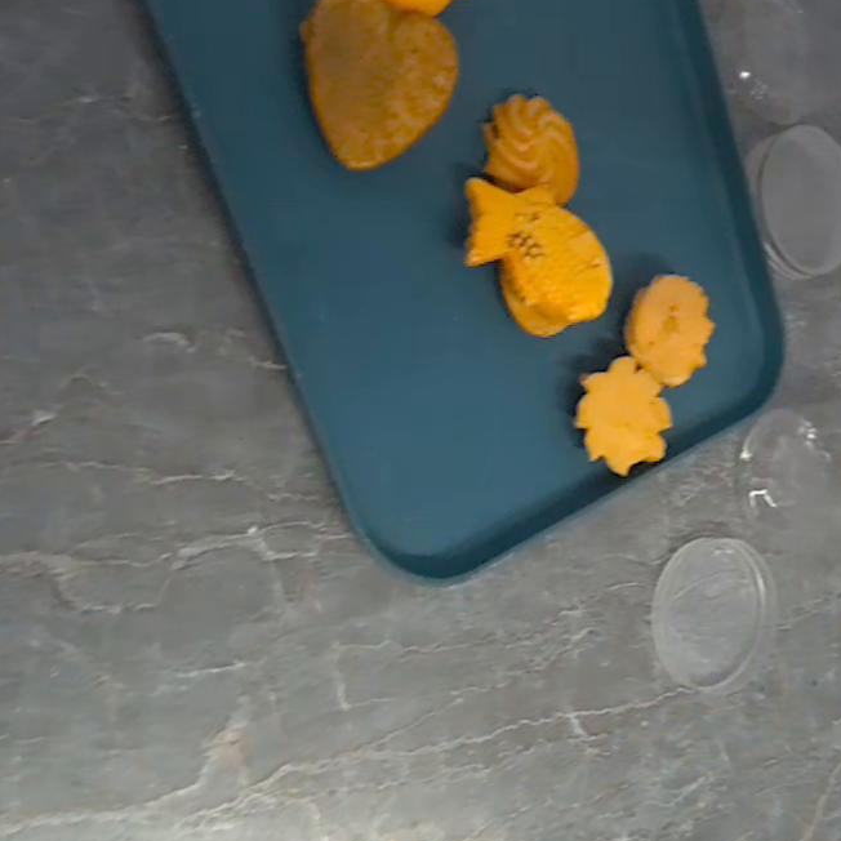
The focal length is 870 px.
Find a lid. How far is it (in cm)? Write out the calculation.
Pixel: (711, 591)
Edge pixels: (711, 537), (711, 690)
Apparent size = 690 - 537 = 153 px
True size ≈ 6.4 cm
Depth = focal length · true size / apparent size = 870 · 6.4 / 153 = 36.4 cm
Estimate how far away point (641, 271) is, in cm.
36.2
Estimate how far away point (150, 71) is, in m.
0.266
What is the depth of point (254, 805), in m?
0.285
